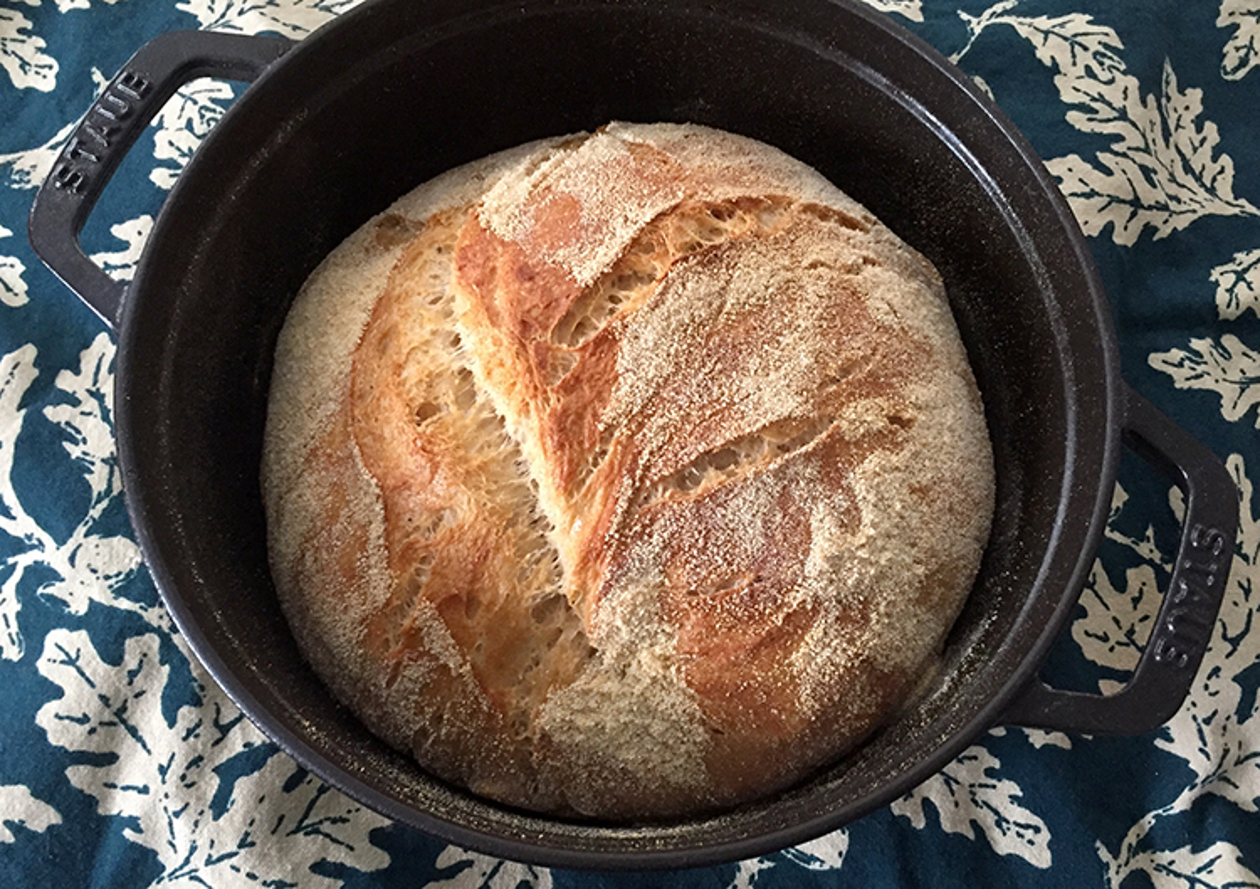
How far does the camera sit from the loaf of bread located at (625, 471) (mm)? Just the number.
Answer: 441
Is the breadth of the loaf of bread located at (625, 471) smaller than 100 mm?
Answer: no
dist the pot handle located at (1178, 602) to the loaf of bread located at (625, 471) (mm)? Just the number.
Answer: 152
